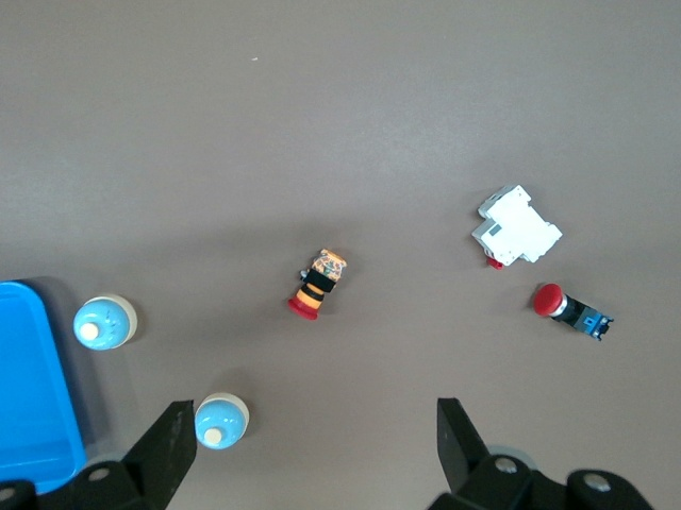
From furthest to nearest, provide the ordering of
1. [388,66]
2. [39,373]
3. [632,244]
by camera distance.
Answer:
[39,373] > [632,244] > [388,66]

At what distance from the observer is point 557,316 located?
1.481 feet

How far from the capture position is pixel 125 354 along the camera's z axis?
49.8 centimetres

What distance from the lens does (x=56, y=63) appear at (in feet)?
1.46

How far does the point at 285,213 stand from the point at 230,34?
0.651 feet

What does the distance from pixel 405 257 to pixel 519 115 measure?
19.9 cm

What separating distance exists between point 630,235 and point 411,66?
0.31 metres

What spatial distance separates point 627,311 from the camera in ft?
1.58

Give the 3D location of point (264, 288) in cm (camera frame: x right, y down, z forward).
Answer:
(-9.2, 3.7, 48.3)

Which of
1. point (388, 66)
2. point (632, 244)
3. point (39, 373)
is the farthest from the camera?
point (39, 373)

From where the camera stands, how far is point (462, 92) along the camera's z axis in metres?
0.44

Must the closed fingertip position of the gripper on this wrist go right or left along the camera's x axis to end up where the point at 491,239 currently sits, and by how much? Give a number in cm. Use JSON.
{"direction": "right", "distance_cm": 16.9}

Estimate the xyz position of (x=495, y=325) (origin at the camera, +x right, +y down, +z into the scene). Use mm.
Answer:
(181, 82, 488)

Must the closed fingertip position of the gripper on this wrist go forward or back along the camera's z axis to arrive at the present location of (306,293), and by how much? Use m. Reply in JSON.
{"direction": "forward", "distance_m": 0.294}

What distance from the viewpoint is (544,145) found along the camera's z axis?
45.1 cm

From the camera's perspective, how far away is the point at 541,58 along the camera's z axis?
436 mm

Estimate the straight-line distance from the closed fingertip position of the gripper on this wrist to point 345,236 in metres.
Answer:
0.32

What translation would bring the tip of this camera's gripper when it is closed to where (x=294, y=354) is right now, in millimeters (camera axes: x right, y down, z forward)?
(-48, 58, 333)

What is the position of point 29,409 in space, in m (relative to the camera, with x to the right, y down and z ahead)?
(-0.391, 0.191, 0.509)

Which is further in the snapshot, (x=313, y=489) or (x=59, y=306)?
(x=313, y=489)

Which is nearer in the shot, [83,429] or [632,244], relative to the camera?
[632,244]

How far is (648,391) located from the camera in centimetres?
49.9

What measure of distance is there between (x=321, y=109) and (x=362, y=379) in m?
0.32

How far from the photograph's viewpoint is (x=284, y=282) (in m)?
0.48

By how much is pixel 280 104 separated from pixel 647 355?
1.713 feet

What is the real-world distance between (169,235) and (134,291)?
0.269ft

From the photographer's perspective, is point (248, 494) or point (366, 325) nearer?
point (366, 325)
